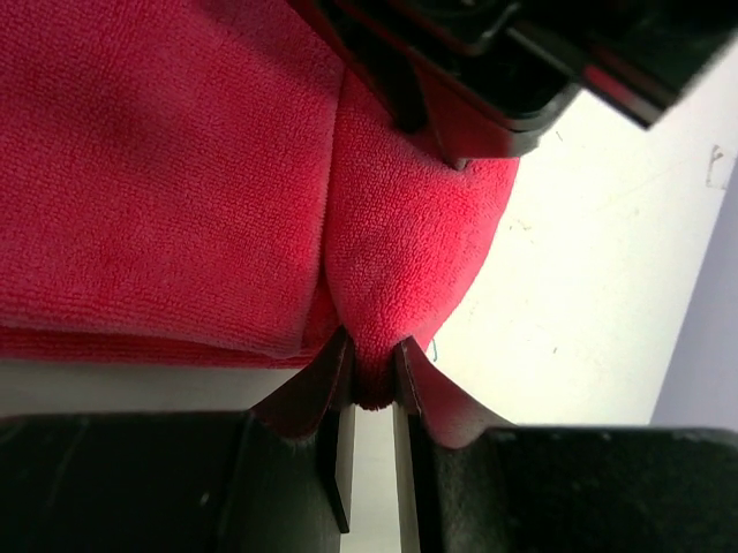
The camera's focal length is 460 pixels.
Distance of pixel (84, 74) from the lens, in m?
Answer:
0.096 metres
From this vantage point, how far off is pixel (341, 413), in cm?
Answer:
9.8 centimetres
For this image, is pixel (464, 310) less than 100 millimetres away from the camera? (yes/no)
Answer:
no
